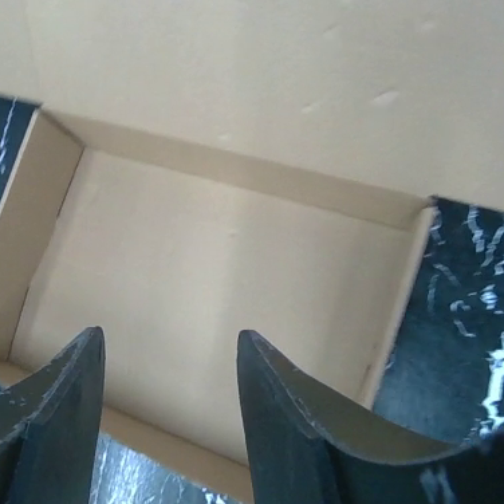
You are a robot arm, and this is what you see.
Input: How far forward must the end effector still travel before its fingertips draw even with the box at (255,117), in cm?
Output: 17.2 cm
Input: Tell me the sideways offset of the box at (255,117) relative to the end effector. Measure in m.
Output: right 0.047 m
